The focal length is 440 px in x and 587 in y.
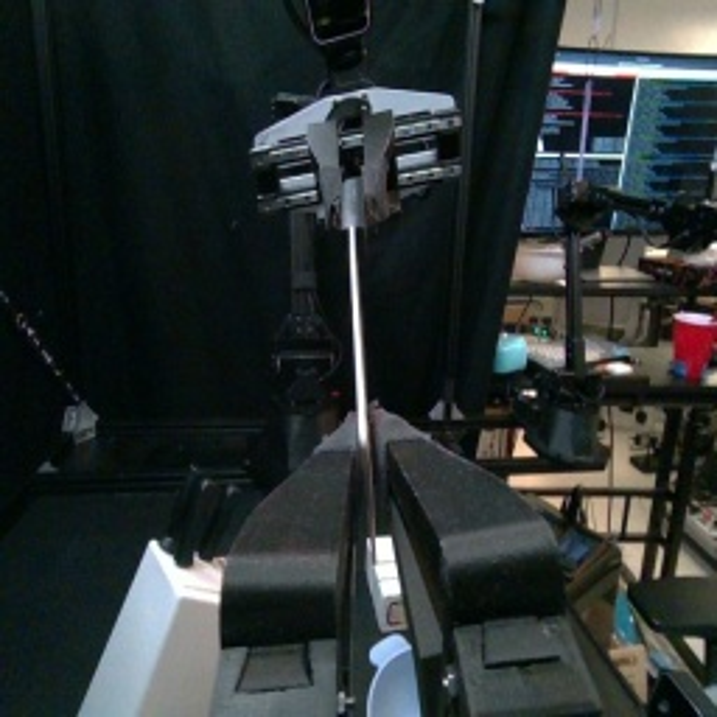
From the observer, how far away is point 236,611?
0.069 metres

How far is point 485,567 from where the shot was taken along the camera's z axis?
0.071m

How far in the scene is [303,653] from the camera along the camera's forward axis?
69 millimetres

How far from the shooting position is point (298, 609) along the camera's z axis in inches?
2.72

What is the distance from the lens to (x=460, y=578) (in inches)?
2.78
